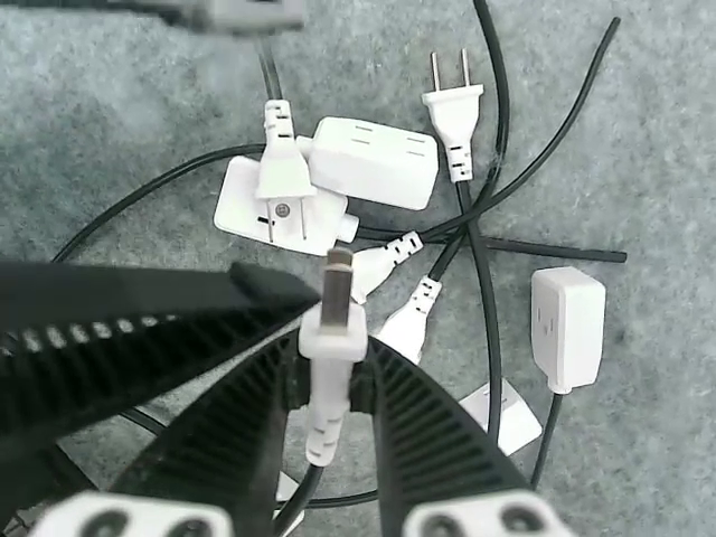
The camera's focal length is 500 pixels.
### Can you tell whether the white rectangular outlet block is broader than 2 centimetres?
Yes

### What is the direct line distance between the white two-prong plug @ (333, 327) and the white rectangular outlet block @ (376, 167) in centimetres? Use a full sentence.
Between the white two-prong plug and the white rectangular outlet block, the distance is 9 centimetres.

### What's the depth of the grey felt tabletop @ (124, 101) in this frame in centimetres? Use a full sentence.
The estimated depth of the grey felt tabletop from the camera is 21 centimetres.

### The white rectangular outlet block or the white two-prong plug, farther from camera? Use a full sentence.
Measured from the camera, the farther of the white rectangular outlet block and the white two-prong plug is the white rectangular outlet block.

